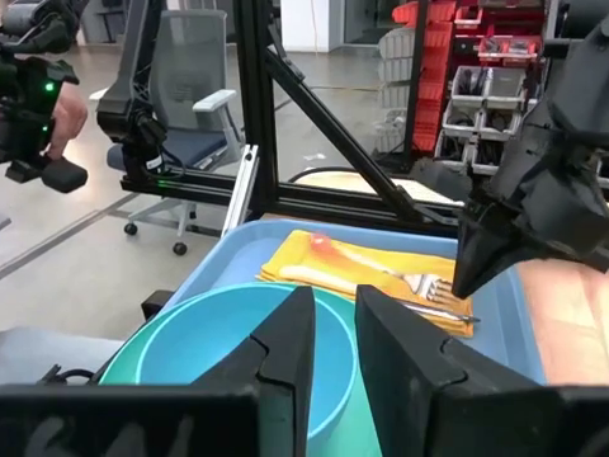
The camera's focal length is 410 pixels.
How far into the scene is point (496, 41), counting from the camera?
Answer:
75.4 in
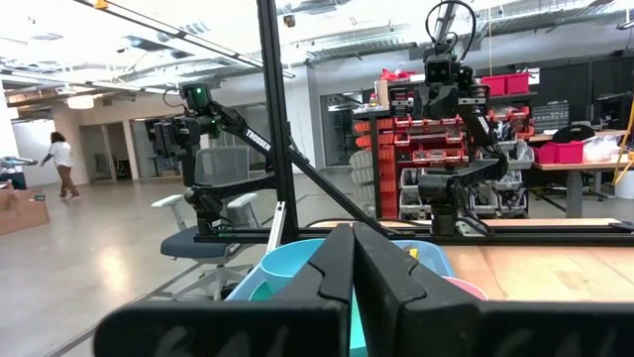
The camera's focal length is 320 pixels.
How far into the scene is point (616, 90), counting from the camera?
Answer:
140.5 in
